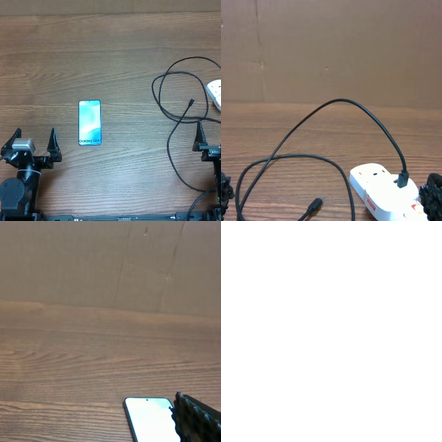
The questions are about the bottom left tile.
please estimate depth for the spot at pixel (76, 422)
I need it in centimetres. The depth is 26.9 cm.
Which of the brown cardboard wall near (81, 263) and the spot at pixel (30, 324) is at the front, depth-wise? The spot at pixel (30, 324) is nearer.
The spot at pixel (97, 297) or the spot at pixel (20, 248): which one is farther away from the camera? The spot at pixel (97, 297), I'd say.
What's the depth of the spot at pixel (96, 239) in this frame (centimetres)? It's about 54.2 cm away.
